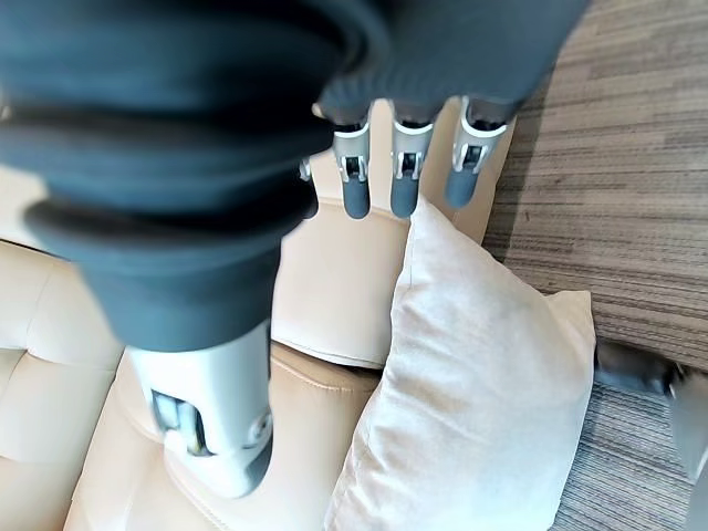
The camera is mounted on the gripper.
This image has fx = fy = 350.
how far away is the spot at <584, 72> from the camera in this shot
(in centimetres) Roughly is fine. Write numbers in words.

Sixty-four centimetres.

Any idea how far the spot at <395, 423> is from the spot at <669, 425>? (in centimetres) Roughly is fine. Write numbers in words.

Forty-one centimetres.

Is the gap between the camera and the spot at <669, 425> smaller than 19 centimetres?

No.

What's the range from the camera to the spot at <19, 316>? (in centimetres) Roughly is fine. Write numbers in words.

Seventy-two centimetres.

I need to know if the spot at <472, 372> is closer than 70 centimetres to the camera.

Yes.

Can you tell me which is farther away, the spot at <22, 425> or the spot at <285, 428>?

The spot at <22, 425>.

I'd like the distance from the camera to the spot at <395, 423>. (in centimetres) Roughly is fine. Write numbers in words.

Thirty-five centimetres.

